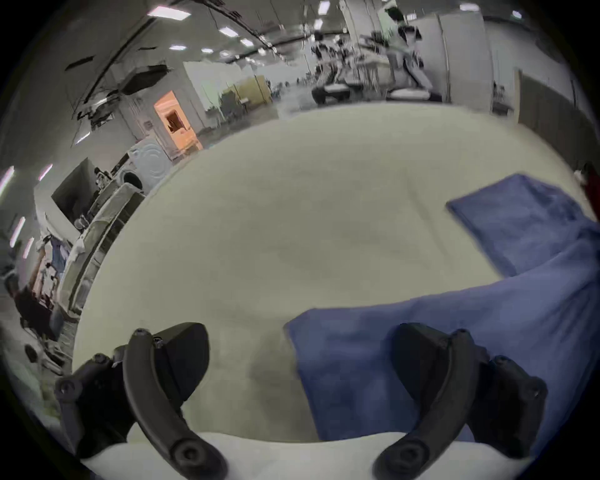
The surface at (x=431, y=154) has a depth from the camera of 0.209m.
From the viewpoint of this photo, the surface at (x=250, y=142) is 0.473m away.
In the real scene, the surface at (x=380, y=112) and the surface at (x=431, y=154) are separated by 0.318m, point to point.
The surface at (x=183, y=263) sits 0.198m from the camera.
